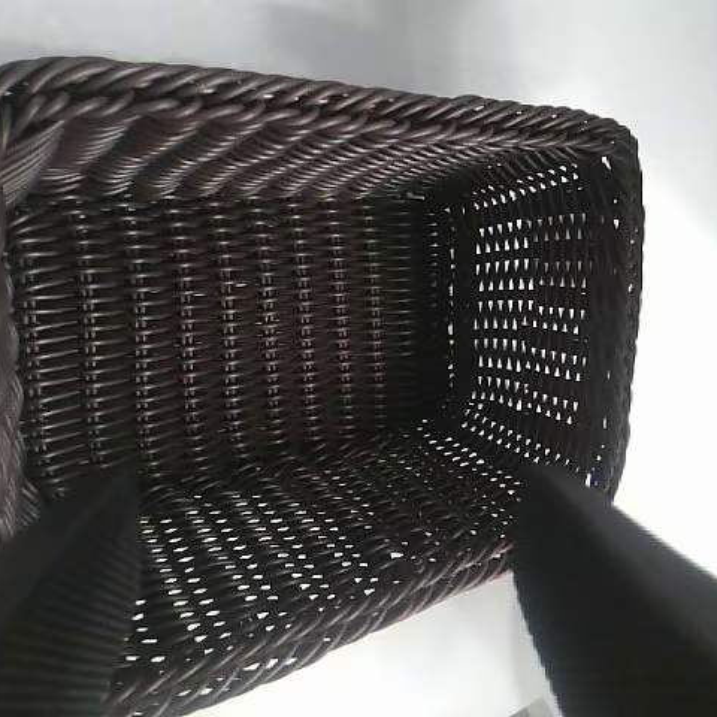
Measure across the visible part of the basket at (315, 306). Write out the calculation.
Real span ≈ 18.1 cm
Edge pixels: (280, 76), (280, 675)
Span in pixels = 675 - 76 = 599 px
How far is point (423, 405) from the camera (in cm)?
39.2
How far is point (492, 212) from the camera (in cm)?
36.6
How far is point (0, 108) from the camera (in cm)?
18.0
